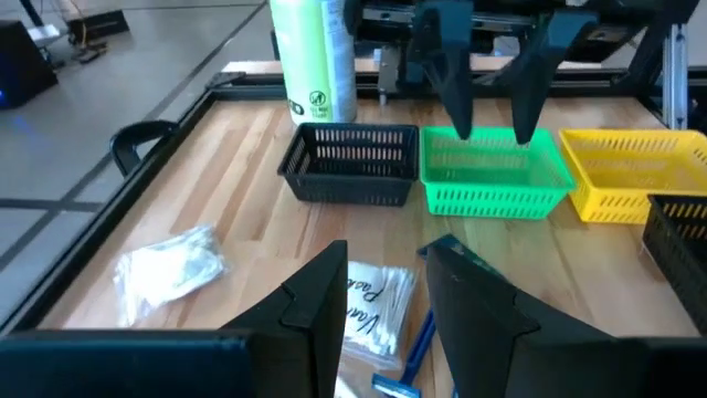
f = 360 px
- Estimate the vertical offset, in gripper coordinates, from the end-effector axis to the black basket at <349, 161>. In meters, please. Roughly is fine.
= 0.06 down
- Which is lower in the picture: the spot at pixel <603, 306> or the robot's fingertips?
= the spot at pixel <603, 306>
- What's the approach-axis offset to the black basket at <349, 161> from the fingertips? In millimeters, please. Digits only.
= 395
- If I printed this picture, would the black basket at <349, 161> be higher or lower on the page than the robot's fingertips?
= higher
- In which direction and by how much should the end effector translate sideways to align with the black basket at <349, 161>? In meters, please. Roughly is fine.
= 0.02 to the left
